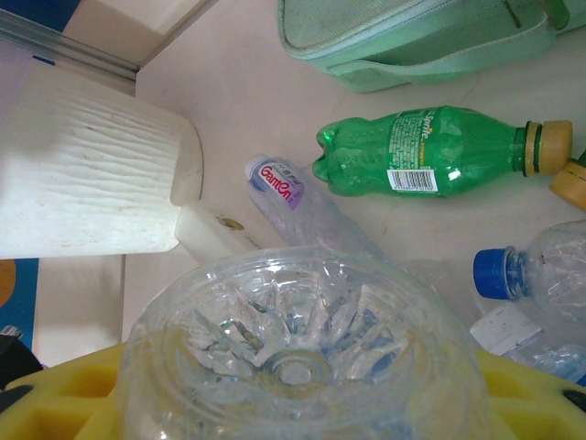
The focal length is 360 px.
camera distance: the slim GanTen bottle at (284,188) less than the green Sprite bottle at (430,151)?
No.

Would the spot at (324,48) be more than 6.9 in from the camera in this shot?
Yes.

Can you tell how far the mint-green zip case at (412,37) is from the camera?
I'd estimate 8.8 in.

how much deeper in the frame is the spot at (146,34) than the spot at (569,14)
Depth difference is 18.0 in.

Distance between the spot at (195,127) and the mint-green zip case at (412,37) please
Looks like 15.0 in.

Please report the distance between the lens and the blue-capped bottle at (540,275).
The depth is 7.1 in.

